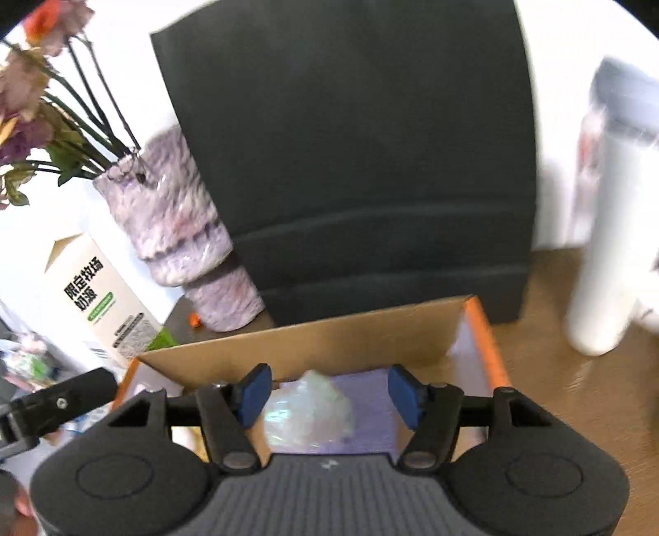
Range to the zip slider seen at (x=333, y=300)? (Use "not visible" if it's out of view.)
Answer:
not visible
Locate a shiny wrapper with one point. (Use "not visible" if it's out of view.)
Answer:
(x=309, y=408)
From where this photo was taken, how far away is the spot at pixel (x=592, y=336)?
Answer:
Roughly 18.9 cm.
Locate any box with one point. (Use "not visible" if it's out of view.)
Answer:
(x=329, y=342)
